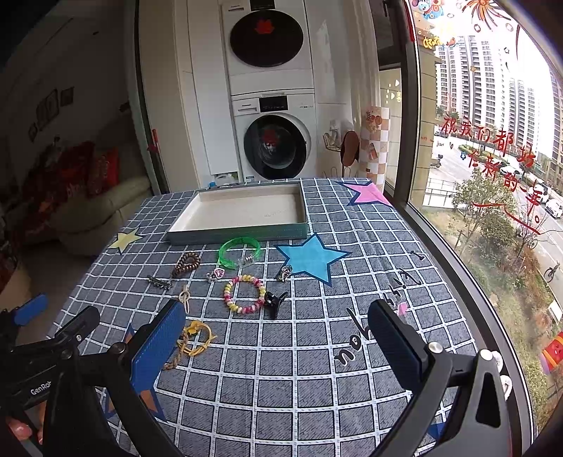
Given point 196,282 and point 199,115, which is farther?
point 199,115

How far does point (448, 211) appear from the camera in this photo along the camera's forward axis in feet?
3.529

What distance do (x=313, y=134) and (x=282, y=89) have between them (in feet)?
1.338

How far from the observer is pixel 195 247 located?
422mm

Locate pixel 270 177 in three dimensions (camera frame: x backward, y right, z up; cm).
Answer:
(-155.9, -4.2, 46.4)

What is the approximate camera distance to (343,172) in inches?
60.36

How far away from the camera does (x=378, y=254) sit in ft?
1.154

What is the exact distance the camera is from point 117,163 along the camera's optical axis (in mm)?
1358

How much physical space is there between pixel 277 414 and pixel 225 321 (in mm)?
144

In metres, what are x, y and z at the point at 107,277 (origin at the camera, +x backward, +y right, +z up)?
(-0.363, -0.367, -0.082)

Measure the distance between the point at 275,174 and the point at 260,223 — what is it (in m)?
1.146

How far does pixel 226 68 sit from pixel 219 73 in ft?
0.214

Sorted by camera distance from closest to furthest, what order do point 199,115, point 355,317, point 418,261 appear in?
point 355,317, point 418,261, point 199,115

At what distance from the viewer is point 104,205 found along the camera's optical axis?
976 millimetres

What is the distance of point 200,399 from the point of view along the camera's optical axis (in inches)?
7.32

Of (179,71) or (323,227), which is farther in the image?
(179,71)

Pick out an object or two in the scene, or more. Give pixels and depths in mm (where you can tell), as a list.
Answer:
- empty green tray (238, 232): 404 mm
- metal clip (161, 282): 336 mm
- brown spiral hair tie (185, 264)
- green bangle (239, 252)
- pink-yellow bracelet (244, 294)
- window (493, 158)

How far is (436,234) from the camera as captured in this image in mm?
927
